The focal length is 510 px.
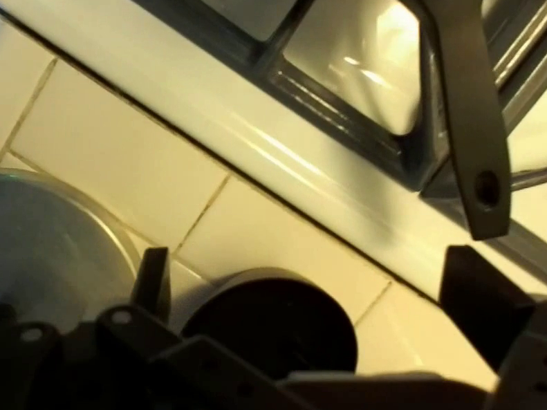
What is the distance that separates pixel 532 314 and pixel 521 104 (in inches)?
7.35

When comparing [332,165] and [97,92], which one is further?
[332,165]

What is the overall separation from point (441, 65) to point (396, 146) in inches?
3.33

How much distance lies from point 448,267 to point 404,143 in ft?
0.457

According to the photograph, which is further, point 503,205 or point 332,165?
point 332,165

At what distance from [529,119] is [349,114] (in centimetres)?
10.9

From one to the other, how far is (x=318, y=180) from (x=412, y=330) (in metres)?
0.106

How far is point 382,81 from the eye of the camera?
29.6cm

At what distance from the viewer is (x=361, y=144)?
28.7cm

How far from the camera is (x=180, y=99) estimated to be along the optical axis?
27.1 centimetres

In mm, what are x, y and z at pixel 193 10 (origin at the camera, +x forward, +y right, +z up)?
(263, -42, 102)

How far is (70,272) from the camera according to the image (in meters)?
0.259

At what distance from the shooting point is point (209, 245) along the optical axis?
0.944ft

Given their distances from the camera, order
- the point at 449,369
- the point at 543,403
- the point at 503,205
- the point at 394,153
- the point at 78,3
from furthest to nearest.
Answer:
the point at 449,369, the point at 394,153, the point at 78,3, the point at 503,205, the point at 543,403

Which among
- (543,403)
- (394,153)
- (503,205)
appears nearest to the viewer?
(543,403)

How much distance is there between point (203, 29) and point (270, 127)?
0.063 meters

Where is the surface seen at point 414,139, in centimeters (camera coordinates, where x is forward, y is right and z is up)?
(28.0, 7.4, 3.5)

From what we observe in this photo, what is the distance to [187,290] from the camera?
0.293 m

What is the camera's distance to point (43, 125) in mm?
264

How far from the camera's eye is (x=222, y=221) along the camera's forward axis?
28.5cm

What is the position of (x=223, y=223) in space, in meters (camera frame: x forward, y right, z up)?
(0.285, -0.029, -0.011)

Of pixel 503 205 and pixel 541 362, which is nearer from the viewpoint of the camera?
pixel 541 362

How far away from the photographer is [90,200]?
0.263m
